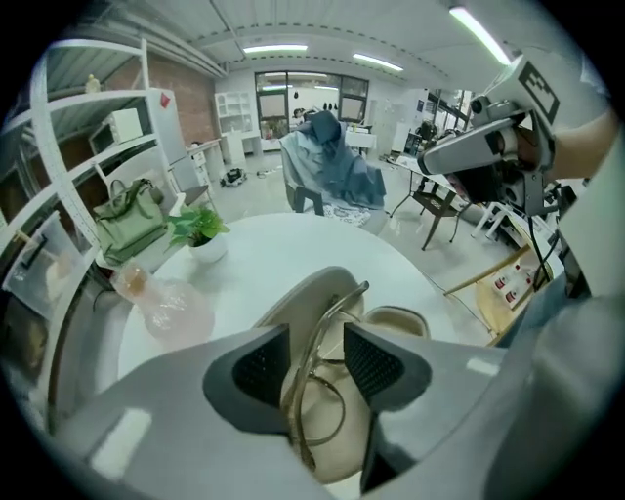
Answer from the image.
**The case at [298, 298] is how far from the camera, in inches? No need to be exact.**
The case at [298, 298] sits about 5 in away.

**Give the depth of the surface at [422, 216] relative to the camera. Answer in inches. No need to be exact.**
Maybe 62 in.

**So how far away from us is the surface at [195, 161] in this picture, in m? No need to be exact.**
Roughly 1.49 m from the viewpoint.

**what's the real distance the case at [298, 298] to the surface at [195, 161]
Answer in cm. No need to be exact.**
roughly 246 cm

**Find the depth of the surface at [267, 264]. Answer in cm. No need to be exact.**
Close to 22 cm.

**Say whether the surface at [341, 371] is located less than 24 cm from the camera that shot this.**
yes

